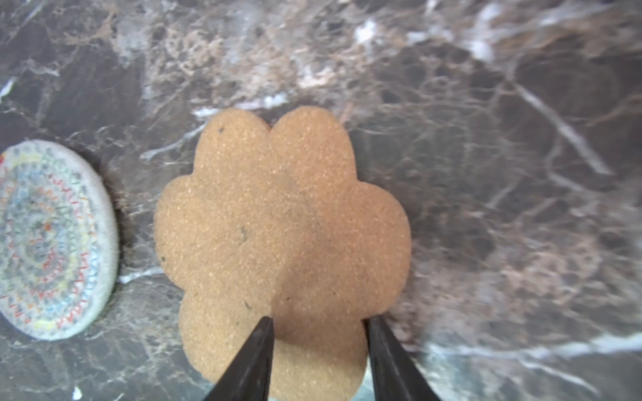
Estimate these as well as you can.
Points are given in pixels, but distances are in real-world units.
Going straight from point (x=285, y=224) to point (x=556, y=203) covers 4 inches.
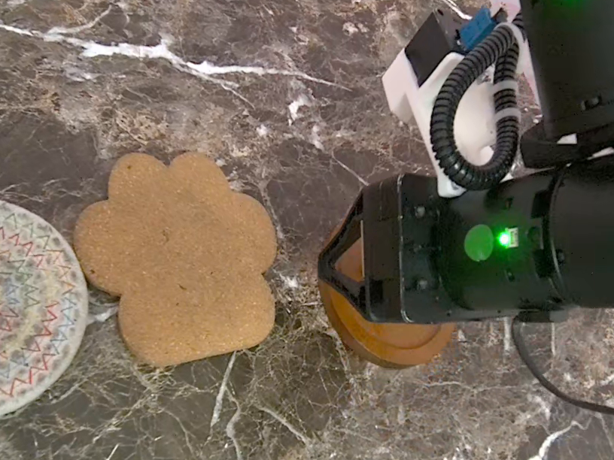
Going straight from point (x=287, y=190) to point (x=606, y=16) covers 9 inches.
